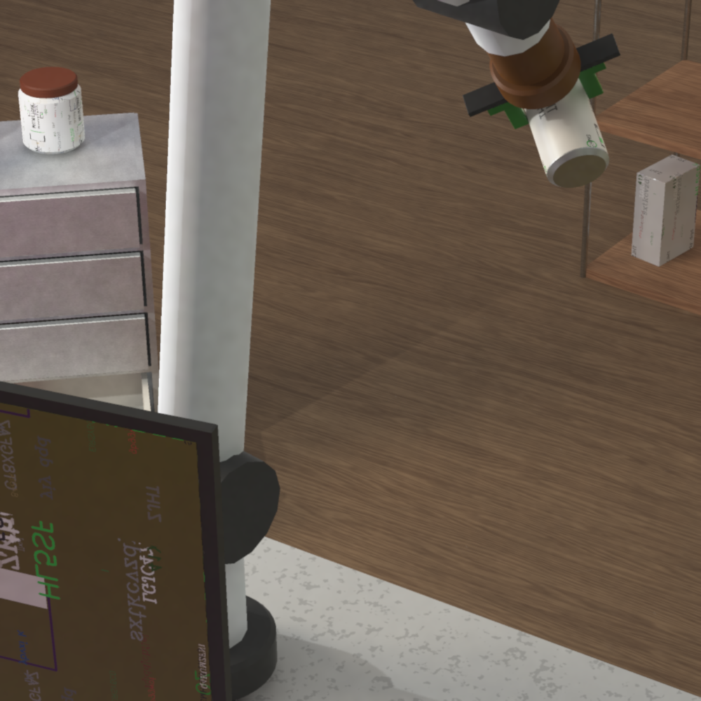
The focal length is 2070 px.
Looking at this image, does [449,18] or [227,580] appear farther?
[449,18]

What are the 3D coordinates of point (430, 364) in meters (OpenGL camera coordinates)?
(0.129, -0.023, -3.334)

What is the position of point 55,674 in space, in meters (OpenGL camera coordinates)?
(-0.170, -0.187, -1.194)

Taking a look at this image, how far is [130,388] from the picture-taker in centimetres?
301.4

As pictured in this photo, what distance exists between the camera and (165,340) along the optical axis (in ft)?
4.842

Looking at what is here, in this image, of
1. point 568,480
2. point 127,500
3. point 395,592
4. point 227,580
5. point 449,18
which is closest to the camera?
point 127,500

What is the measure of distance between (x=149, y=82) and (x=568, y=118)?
271.9 centimetres

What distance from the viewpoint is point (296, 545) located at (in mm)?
2919

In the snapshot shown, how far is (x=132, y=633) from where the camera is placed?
1.155 metres

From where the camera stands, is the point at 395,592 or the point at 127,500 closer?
the point at 127,500

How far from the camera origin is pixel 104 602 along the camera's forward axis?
115.1 cm

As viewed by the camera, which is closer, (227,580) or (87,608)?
(87,608)

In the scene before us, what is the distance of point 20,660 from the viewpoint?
119.9cm

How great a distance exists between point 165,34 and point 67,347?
1.780 metres

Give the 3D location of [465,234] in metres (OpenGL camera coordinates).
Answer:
(0.206, 0.208, -3.719)

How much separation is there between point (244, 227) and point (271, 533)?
155.0 centimetres

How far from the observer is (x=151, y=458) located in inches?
42.77

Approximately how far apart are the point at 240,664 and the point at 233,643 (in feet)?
0.073

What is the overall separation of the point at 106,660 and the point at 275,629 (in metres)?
0.451

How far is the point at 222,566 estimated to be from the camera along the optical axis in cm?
111.3

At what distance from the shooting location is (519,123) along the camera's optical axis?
1728mm

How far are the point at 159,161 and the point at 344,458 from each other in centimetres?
108.9

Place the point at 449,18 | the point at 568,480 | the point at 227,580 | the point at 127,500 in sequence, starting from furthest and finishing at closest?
the point at 449,18
the point at 568,480
the point at 227,580
the point at 127,500
